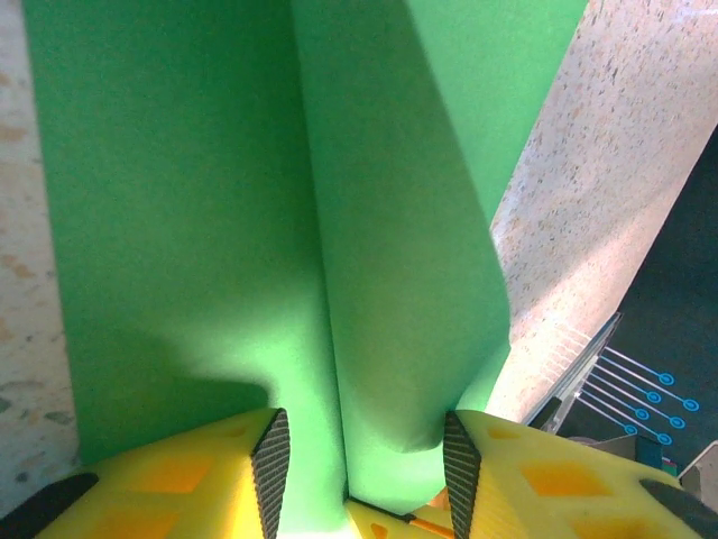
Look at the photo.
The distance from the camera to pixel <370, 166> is 2.7 inches.
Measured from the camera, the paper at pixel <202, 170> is 2.3 inches away.
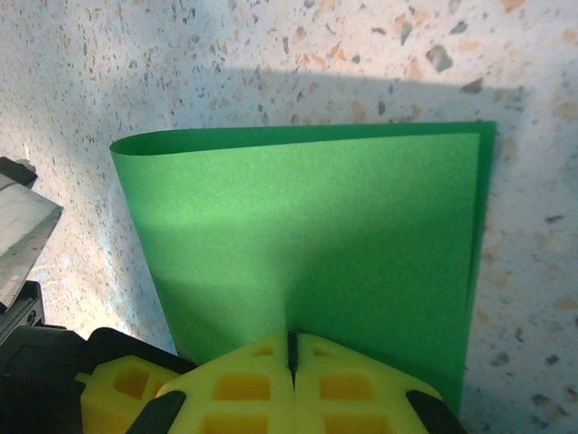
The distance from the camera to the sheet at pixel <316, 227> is 3.0 inches.
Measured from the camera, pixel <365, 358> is 2.9 inches away.
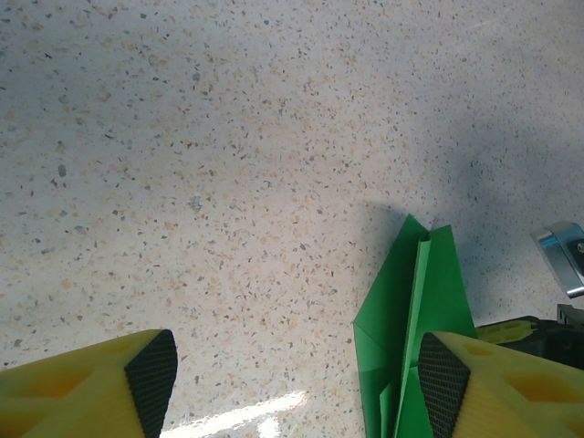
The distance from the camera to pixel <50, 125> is 6.4 inches.
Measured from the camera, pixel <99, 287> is 6.7 inches away.
